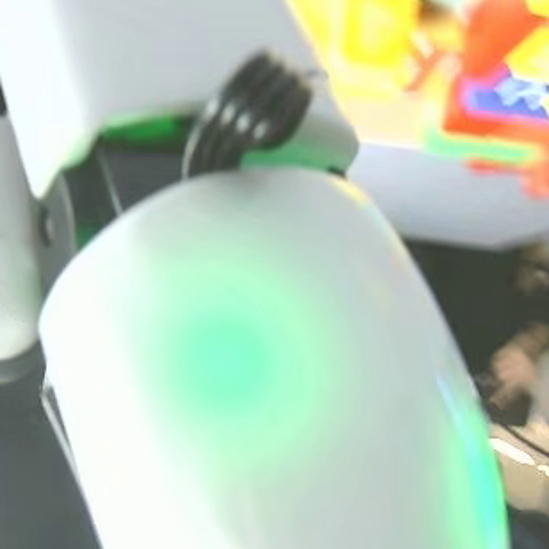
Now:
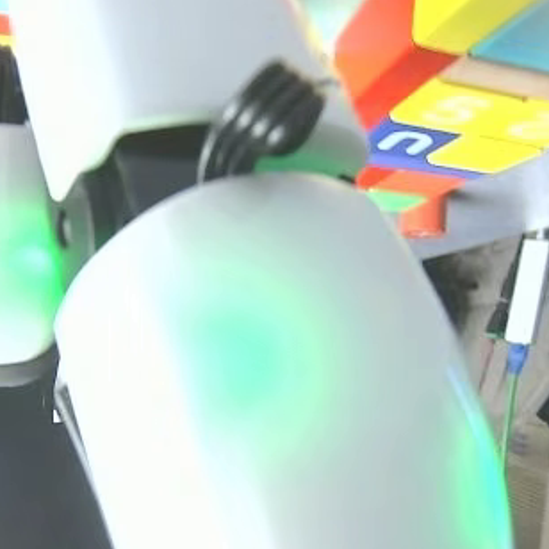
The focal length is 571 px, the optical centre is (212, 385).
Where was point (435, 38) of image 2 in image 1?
[546, 0]
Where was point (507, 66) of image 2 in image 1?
out of view
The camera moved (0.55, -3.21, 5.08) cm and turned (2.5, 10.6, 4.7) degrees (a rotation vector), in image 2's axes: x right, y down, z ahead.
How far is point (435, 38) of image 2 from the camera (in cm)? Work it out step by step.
Same point in image 1: (546, 0)
Lens distortion: too large to triangulate
Depth ≈ 13.3 cm
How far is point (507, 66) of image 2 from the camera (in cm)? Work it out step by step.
Same point in image 1: out of view, so can't triangulate
Depth ≈ 14.1 cm
